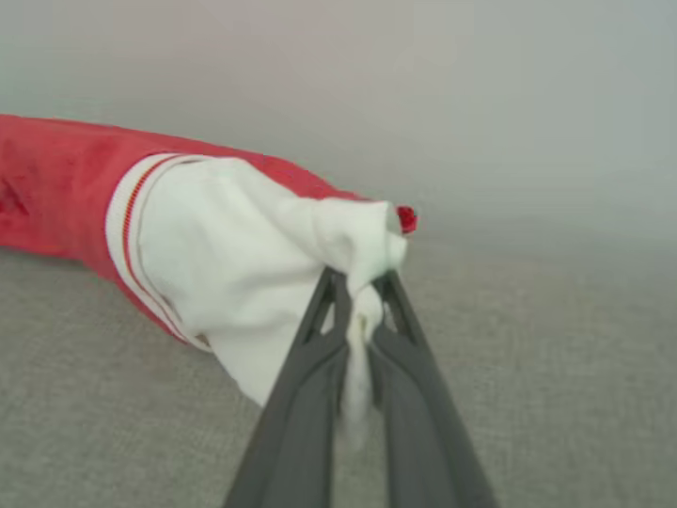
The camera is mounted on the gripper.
Prompt: Is it more than 20 in from the camera to pixel (503, 34)? (Y/N)
Response: N

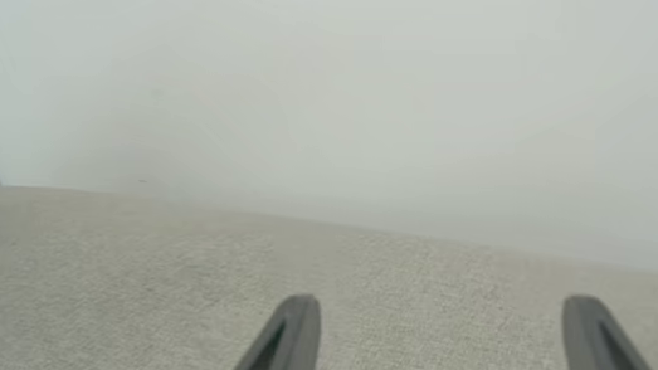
Prompt: Is it more than 7 in from the camera to pixel (130, 310)? (Y/N)
Response: Y

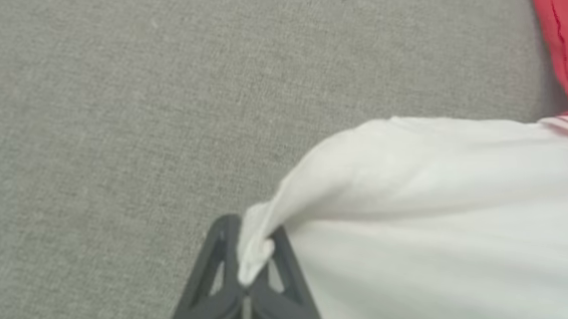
Prompt: Is it more than 22 in from the camera to pixel (117, 46)? (Y/N)
Response: N

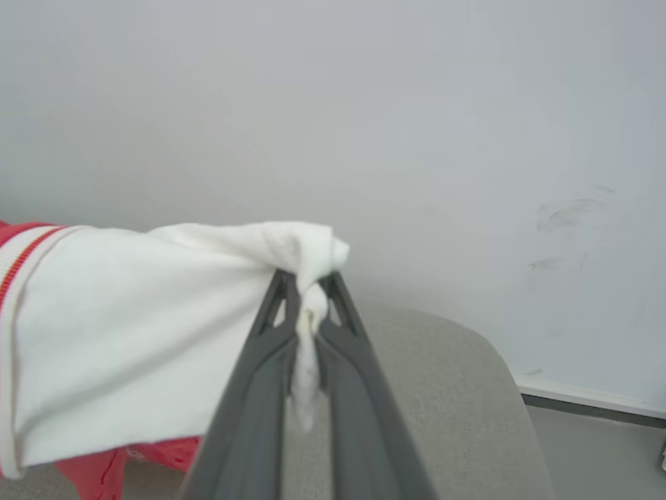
Prompt: Is it more than 10 in from the camera to pixel (527, 170)? (Y/N)
Response: Y

